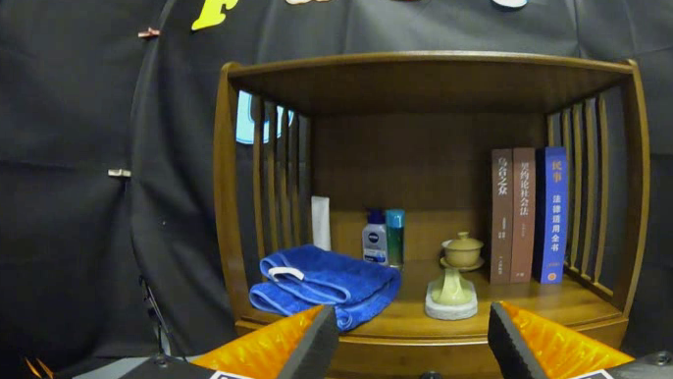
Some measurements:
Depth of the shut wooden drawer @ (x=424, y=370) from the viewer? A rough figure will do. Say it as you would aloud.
Thirty-four centimetres
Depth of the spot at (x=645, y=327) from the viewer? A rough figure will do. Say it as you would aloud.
Fifty-five centimetres
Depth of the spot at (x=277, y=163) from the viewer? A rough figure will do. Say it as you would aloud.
Fifty-seven centimetres
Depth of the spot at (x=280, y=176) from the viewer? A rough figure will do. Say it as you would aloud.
Fifty-nine centimetres
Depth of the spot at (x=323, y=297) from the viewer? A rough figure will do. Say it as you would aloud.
Forty-one centimetres
